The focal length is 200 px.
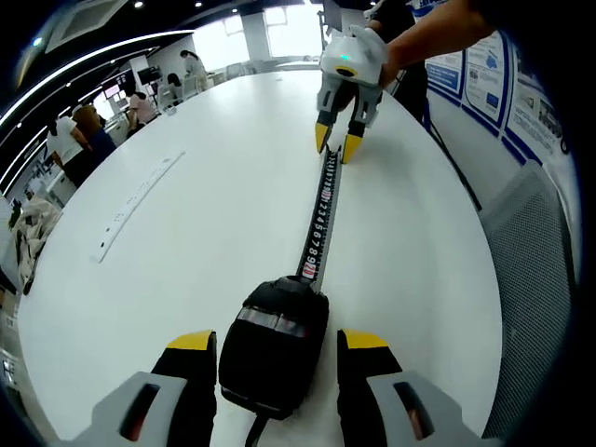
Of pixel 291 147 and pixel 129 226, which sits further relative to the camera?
pixel 291 147

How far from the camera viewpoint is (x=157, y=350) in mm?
141

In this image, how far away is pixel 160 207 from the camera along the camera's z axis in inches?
10.38

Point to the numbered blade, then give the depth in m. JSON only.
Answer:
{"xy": [321, 209], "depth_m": 0.214}

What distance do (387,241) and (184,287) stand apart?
0.219 m

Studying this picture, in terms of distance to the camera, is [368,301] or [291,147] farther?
[291,147]

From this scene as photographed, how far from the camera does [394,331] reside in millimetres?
138

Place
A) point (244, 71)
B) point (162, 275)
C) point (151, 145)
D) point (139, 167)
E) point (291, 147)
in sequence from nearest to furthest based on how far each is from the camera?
1. point (162, 275)
2. point (291, 147)
3. point (139, 167)
4. point (151, 145)
5. point (244, 71)

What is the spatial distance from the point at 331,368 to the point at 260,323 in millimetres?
96

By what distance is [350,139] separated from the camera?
0.251m

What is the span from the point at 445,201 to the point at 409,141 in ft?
0.636

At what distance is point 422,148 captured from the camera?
315 mm

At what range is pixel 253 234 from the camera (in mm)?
214

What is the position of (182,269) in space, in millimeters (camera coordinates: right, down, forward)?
(-114, 36, 195)

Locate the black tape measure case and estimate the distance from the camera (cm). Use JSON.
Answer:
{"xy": [276, 345], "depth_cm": 7.4}

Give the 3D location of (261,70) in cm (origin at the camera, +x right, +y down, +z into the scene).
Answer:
(-53.9, -367.4, 320.9)

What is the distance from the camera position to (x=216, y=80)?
3151 millimetres

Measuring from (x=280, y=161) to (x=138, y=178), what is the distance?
0.329 meters

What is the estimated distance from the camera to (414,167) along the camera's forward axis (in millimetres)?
272
